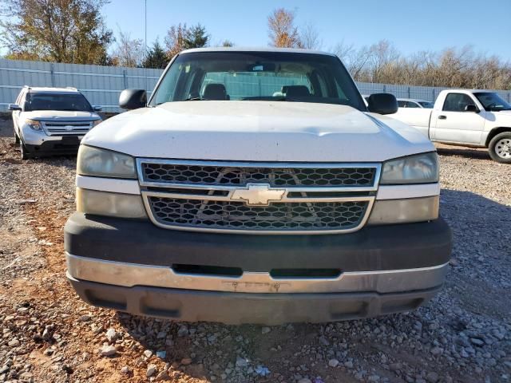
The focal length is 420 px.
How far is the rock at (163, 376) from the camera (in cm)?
229.9
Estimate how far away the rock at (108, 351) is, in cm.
248.8
